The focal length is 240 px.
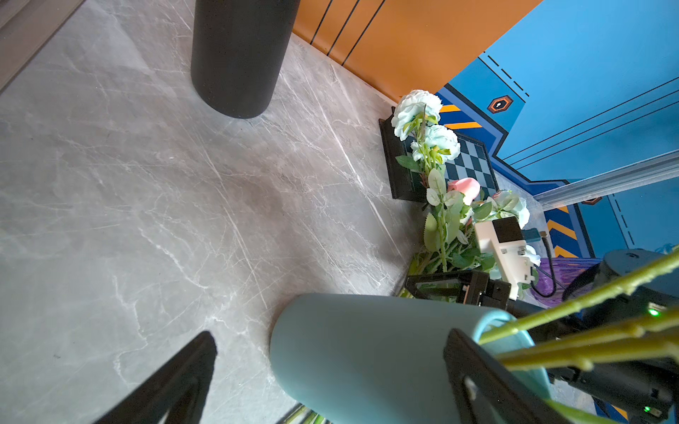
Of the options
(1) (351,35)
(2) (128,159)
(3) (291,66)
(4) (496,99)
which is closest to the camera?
(2) (128,159)

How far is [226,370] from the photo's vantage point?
0.231m

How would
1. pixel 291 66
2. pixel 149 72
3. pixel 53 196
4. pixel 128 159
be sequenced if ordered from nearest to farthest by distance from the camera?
pixel 53 196 → pixel 128 159 → pixel 149 72 → pixel 291 66

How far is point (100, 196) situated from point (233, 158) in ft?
0.424

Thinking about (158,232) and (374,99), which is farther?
(374,99)

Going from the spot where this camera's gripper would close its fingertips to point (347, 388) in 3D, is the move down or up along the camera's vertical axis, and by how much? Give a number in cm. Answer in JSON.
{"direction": "down", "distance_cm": 5.6}

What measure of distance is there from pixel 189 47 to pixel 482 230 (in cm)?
43.2

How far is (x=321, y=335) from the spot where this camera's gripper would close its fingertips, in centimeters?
10.5

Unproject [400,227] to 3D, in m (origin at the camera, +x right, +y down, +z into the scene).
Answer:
(0.116, 0.032, 0.410)

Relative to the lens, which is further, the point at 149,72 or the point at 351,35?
the point at 351,35

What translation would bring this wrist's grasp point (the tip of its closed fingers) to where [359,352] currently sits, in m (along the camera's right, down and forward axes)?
(0.017, 0.035, 0.054)

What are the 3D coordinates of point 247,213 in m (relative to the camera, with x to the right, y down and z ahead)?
(-0.102, 0.007, 0.286)

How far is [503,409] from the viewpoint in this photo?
2.68 inches

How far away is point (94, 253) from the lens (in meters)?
0.209

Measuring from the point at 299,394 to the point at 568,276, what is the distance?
632 millimetres

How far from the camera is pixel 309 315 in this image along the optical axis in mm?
222

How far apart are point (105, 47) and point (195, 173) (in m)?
0.161

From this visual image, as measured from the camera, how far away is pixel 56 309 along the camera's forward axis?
18.8cm

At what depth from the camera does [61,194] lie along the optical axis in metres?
0.209

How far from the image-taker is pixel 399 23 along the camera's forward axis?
1.359 feet

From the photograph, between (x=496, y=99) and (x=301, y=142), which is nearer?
(x=301, y=142)

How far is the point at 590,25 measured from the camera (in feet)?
1.272

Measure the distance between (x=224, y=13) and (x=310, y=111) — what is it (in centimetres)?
18.5

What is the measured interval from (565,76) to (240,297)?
676 millimetres

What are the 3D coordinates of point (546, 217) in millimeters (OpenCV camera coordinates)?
(710, 29, 786)

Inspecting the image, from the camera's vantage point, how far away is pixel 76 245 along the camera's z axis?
0.205m

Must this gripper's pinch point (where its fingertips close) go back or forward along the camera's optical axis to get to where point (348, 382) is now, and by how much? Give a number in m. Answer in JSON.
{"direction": "forward", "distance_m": 0.053}
